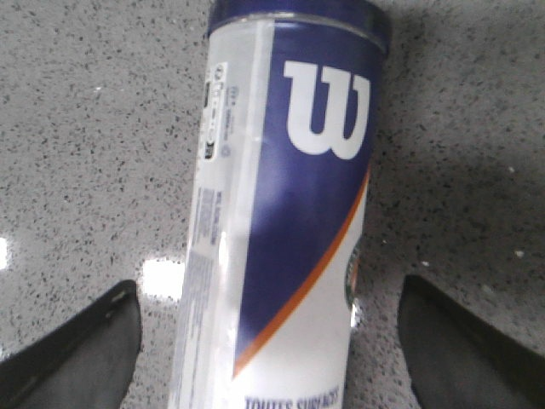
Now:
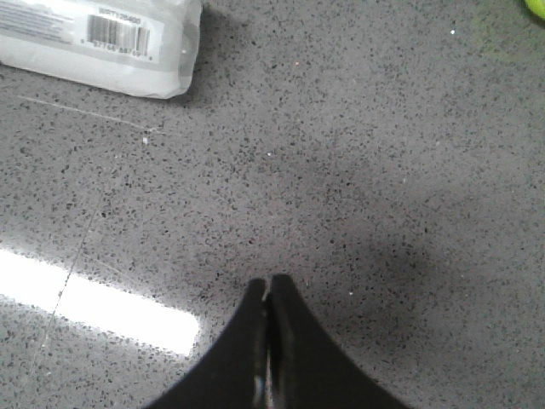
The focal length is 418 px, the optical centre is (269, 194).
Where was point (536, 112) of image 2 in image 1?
out of view
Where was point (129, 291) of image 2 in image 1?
out of view
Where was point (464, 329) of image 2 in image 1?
out of view
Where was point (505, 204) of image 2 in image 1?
out of view
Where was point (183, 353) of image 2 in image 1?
out of view
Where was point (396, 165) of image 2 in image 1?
out of view
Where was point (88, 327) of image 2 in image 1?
out of view
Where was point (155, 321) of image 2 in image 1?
out of view
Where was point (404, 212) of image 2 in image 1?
out of view
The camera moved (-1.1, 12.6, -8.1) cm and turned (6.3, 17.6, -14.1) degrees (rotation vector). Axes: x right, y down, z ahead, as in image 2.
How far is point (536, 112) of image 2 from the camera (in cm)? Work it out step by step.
Match in image 1: out of view, so can't triangulate
Estimated depth ≈ 31.6 cm
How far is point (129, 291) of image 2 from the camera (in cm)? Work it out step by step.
Match in image 1: out of view, so can't triangulate
Estimated depth ≈ 26.8 cm
